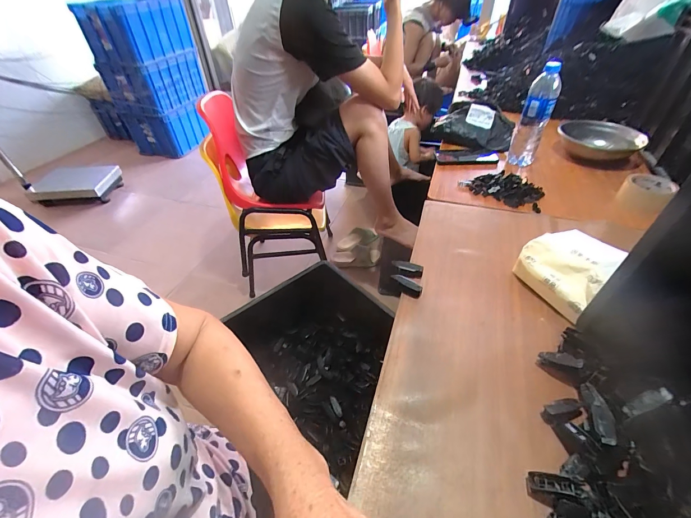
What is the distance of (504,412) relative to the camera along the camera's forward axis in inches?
15.02

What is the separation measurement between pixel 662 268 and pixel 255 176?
3.284ft

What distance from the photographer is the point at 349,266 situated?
150.9 cm

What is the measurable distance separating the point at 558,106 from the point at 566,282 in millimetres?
1202

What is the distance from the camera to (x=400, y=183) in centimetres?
140.9

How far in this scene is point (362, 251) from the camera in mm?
1526

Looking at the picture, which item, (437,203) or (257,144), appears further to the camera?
(257,144)

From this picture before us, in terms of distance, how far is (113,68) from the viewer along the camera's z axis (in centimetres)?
211.1

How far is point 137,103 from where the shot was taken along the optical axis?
2.166m

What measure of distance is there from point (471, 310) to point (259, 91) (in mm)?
795

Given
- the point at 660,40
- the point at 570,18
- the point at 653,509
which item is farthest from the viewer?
the point at 570,18

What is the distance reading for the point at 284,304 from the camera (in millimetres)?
1132

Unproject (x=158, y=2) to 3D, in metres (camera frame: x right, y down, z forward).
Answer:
(-1.185, -1.626, 1.990)

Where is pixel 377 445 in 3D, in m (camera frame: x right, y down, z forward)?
(0.036, 0.212, 0.356)

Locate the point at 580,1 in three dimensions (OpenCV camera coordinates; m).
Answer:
(1.212, -1.328, 1.617)

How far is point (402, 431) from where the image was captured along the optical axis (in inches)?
14.35

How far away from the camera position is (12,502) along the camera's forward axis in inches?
6.32

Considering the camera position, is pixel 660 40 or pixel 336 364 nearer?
pixel 336 364

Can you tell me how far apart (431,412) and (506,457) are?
3.45 inches

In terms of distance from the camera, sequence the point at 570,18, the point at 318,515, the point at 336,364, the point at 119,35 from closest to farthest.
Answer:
1. the point at 318,515
2. the point at 336,364
3. the point at 570,18
4. the point at 119,35

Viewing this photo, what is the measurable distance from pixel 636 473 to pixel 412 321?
277mm

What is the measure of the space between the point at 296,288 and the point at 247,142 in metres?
0.495

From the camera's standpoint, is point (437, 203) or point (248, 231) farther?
point (248, 231)
